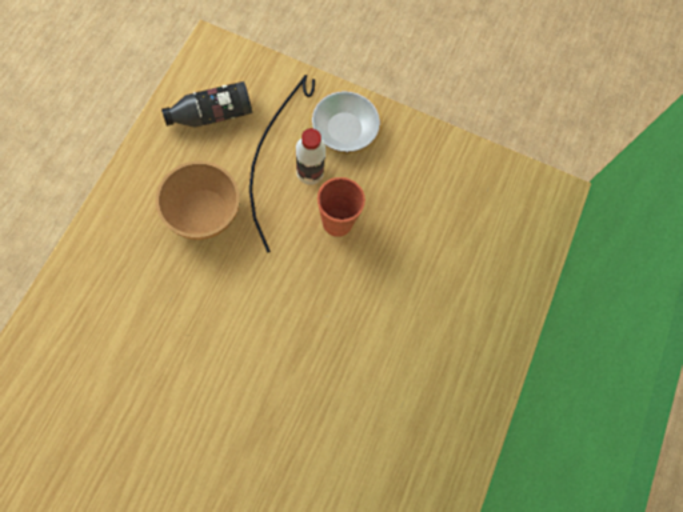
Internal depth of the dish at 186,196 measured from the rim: 2 inches
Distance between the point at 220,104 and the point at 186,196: 6 inches
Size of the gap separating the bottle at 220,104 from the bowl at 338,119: 4 inches
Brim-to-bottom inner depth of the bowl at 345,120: 1 inch
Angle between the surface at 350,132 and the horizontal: 1°
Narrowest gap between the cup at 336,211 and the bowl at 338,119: 3 inches
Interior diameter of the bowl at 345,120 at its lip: 4 inches
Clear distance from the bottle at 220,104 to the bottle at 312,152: 4 inches
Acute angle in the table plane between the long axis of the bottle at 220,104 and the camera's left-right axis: 18°
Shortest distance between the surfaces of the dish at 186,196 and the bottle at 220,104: 3 inches
